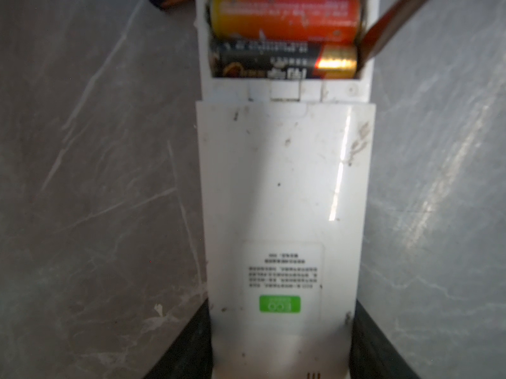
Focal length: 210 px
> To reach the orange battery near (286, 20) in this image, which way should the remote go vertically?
up
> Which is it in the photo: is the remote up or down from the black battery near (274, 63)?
down
